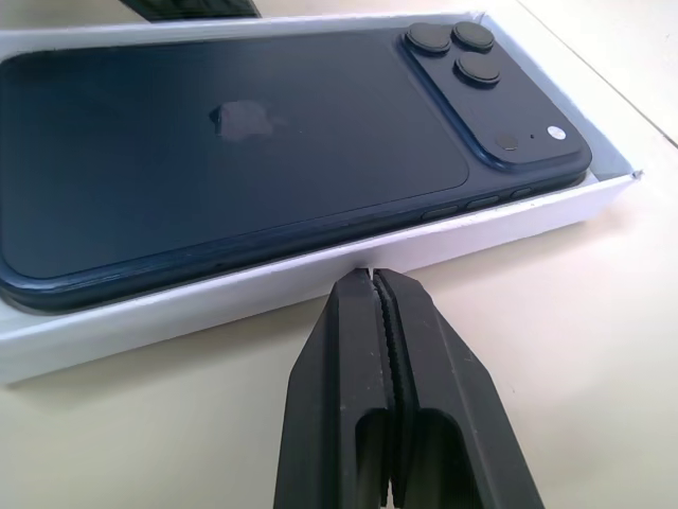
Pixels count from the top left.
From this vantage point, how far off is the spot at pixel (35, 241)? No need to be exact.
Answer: 8 centimeters.
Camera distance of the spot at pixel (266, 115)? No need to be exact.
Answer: 11 centimeters.
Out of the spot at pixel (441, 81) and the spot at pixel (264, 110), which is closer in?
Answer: The spot at pixel (264, 110).
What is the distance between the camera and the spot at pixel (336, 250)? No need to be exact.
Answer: 9 centimeters.
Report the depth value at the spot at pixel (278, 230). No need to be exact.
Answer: 9 centimeters.
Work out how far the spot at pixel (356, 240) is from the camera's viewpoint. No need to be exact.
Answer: 10 centimeters.
